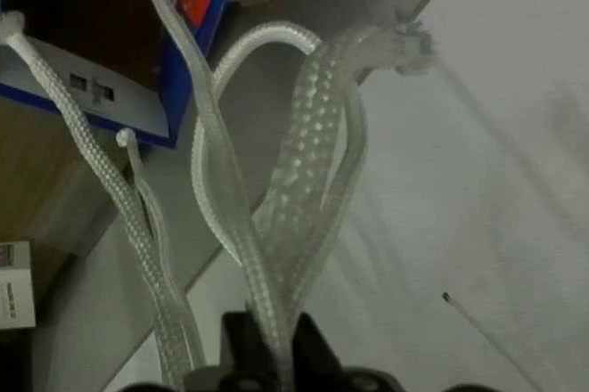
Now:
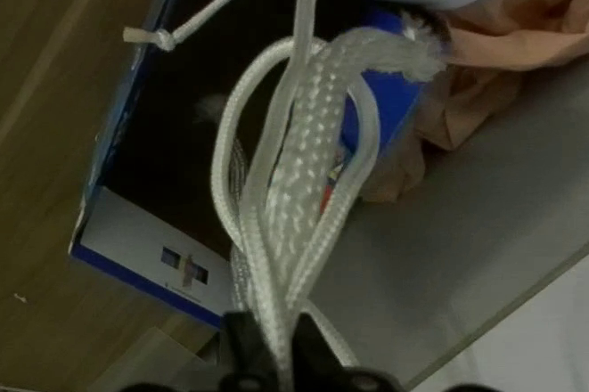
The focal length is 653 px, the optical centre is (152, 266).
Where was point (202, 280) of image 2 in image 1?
[109, 98]
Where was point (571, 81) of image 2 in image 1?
out of view
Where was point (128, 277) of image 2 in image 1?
[45, 104]
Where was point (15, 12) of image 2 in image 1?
out of view
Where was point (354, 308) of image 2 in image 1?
[247, 106]
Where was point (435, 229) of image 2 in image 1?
[305, 19]
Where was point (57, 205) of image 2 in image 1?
out of view
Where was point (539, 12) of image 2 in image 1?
out of view
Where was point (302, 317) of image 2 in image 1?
on the gripper
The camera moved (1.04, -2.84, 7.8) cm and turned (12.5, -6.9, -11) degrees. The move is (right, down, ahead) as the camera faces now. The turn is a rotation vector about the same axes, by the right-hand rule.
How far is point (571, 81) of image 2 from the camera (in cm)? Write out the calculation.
Match in image 1: out of view, so can't triangulate
Depth by eye ≈ 52.5 cm
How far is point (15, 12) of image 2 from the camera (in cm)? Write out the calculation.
Match in image 1: out of view, so can't triangulate
Depth by eye ≈ 59.5 cm
